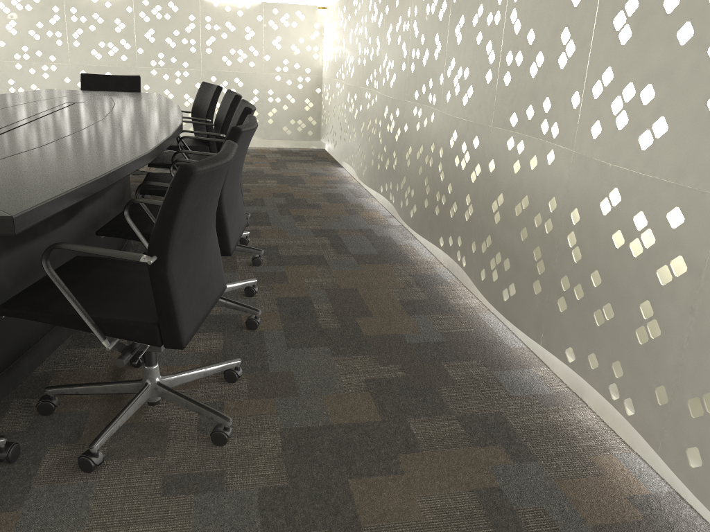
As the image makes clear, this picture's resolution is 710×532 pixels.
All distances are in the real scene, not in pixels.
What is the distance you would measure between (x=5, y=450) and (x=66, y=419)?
215 millimetres

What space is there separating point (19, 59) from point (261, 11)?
2.27m

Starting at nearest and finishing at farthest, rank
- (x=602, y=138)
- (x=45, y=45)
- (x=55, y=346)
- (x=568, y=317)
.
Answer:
1. (x=602, y=138)
2. (x=568, y=317)
3. (x=55, y=346)
4. (x=45, y=45)

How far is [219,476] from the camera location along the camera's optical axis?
4.97ft

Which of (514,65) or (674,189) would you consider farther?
(514,65)

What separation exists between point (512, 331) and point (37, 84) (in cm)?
526

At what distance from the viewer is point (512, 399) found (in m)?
1.93

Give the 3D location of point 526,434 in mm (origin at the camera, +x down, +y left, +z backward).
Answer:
(482, -490, -1754)

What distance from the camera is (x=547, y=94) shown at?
2.01 meters

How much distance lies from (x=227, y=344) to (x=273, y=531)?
3.04 feet

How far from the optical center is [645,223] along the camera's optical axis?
5.39 feet

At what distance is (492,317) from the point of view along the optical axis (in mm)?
2533

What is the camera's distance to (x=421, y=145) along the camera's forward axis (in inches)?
129

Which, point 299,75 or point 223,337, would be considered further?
point 299,75

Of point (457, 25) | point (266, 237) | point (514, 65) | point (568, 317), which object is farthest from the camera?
point (266, 237)

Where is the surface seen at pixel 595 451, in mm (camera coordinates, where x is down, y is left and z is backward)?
(513, -664, -1694)

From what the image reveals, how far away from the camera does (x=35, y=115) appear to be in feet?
9.20

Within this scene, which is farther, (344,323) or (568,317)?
(344,323)

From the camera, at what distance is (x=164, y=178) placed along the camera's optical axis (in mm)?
2913

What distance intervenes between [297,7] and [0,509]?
5506 mm

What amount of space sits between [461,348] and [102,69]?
497 centimetres

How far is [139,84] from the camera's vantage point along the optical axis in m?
4.53

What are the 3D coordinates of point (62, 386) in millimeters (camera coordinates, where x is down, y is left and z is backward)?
(336, 812, -1708)
